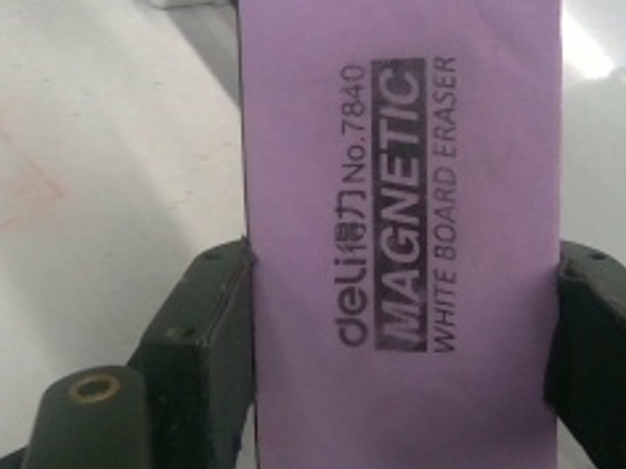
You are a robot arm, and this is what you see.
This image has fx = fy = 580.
Question: Guess how far pixel (62,438) is from the lens. Tell me briefly.
Answer: Approximately 5.7cm.

Question: What depth would a depth sensor at the camera report for the purple magnetic whiteboard eraser at (396,213)? Tell me briefly.
Answer: Approximately 8.4cm.

Question: Please report the distance between the lens and pixel (619,382). Tell me briefly.
Answer: Depth: 7.1cm.

